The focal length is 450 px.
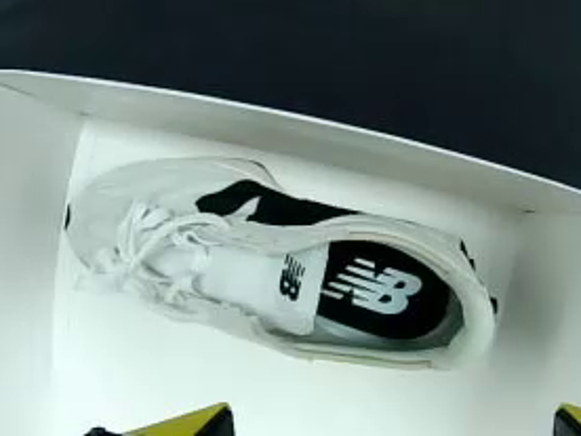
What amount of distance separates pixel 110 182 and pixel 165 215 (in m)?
0.069

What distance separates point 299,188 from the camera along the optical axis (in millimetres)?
320

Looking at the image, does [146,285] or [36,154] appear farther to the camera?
[36,154]

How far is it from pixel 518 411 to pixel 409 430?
103 mm

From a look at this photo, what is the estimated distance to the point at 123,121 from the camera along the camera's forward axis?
337 millimetres

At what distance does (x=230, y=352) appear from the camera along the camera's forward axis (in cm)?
32.9

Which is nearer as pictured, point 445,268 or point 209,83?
point 445,268

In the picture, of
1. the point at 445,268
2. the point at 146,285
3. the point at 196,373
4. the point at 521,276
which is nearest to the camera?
the point at 445,268

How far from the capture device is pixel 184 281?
245 mm

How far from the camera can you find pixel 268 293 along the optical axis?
231 mm

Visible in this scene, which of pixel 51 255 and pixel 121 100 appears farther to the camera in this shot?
pixel 51 255

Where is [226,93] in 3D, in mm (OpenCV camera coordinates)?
(-52, -94, 332)

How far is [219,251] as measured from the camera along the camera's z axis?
24.3cm

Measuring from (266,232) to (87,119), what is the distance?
221 mm

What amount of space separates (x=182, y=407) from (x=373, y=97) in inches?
11.22

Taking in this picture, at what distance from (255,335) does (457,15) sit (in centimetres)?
27.5

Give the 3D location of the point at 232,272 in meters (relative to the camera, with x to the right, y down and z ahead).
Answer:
(-0.032, 0.029, 0.239)

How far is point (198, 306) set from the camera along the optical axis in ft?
0.784

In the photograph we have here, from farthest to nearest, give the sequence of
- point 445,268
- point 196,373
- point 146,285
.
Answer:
point 196,373
point 146,285
point 445,268

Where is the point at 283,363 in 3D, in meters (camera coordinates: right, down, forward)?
(-0.008, 0.108, 0.323)

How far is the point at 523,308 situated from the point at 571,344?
75mm

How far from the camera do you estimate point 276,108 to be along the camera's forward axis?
32.5 cm

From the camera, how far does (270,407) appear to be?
324mm
